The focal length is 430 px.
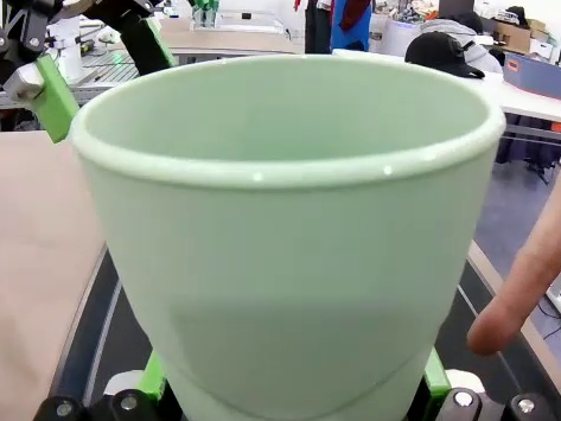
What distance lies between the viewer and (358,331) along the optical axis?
0.213 feet

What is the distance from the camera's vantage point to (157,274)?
63mm

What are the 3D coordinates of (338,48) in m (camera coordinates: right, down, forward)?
(0.417, -1.192, 2.966)

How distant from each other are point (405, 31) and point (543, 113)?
2.94 m

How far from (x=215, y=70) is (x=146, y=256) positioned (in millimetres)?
67

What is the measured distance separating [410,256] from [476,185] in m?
0.01

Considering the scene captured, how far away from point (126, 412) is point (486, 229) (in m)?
2.29

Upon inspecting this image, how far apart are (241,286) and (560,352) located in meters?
1.71

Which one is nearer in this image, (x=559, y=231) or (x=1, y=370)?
(x=559, y=231)

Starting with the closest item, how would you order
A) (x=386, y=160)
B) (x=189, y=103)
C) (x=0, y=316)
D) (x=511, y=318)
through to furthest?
1. (x=386, y=160)
2. (x=189, y=103)
3. (x=511, y=318)
4. (x=0, y=316)

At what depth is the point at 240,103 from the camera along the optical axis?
119mm

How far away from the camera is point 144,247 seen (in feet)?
0.20

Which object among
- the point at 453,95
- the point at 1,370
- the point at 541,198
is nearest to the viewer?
the point at 453,95

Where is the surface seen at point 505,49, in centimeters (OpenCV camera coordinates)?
(190.7, -138.3, 311.5)

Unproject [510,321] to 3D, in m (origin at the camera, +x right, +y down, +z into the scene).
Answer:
(0.089, 0.044, 0.145)

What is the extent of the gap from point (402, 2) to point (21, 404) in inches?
185.28

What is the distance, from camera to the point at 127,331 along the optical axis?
231 millimetres

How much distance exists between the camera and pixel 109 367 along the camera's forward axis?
206 millimetres

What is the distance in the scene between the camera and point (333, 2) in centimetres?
312.5

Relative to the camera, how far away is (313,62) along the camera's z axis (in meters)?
0.12

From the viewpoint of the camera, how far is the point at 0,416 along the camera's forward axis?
16.9 centimetres

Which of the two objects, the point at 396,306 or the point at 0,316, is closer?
the point at 396,306

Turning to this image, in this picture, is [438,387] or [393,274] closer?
[393,274]
